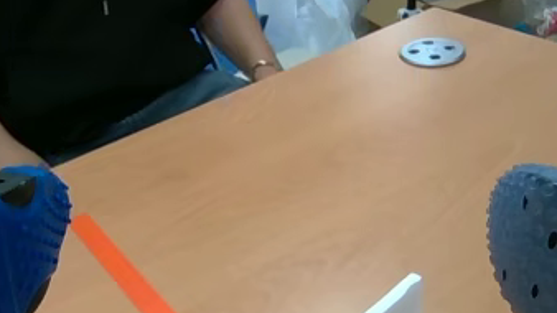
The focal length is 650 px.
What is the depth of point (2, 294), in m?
0.100
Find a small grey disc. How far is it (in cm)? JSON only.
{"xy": [429, 51], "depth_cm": 79.4}
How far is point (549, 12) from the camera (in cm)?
200.2
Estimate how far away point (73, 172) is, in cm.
65.8
